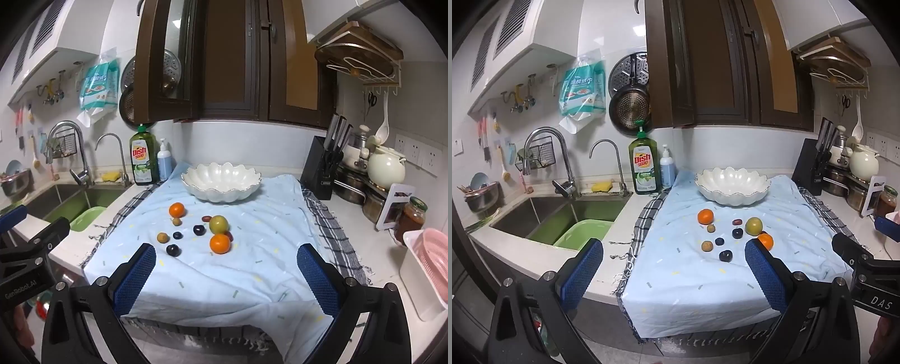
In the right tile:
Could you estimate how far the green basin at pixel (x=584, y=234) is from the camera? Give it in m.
Around 0.717 meters.

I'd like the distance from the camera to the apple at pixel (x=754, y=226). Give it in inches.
Around 15.4 inches.

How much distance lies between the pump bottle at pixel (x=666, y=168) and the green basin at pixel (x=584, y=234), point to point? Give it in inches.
approx 19.5 inches

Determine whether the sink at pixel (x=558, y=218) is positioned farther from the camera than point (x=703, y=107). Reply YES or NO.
NO

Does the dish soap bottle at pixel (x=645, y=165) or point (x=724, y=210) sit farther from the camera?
The dish soap bottle at pixel (x=645, y=165) is farther.

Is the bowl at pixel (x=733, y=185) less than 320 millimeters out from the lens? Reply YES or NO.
NO

